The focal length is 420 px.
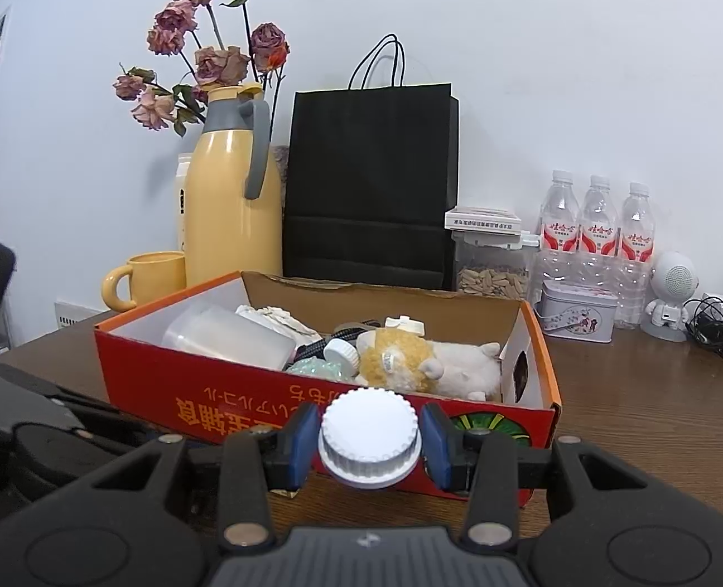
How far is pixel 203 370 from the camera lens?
0.797ft

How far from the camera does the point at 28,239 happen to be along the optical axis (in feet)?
3.67

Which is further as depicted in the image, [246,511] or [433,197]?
[433,197]

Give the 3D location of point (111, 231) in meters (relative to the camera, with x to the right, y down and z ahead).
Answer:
(-0.656, -0.171, 0.940)

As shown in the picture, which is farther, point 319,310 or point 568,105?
point 568,105

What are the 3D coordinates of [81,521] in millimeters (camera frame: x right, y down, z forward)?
(-45, 36, 48)

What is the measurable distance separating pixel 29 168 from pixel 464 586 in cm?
160.6

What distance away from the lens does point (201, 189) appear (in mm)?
501

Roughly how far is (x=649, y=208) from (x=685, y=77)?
0.26 meters

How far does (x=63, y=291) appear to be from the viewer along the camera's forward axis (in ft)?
3.55

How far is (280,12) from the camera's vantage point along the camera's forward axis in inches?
26.23

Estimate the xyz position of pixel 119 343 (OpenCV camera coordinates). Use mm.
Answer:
(-177, 34, 264)

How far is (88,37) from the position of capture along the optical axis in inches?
33.17

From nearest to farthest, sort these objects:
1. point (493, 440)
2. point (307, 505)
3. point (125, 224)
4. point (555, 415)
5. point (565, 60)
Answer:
1. point (493, 440)
2. point (555, 415)
3. point (307, 505)
4. point (565, 60)
5. point (125, 224)

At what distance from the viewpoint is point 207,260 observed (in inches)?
20.33

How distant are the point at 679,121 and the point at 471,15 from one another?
15.23 inches

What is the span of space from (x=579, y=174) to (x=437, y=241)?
0.882ft

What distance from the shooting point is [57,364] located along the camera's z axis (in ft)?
1.19

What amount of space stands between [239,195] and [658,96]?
665 millimetres

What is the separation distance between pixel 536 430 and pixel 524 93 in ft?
1.88

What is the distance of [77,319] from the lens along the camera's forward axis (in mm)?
1070

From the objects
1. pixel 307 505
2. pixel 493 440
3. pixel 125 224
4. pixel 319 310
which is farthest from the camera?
pixel 125 224

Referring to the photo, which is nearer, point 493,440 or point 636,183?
point 493,440
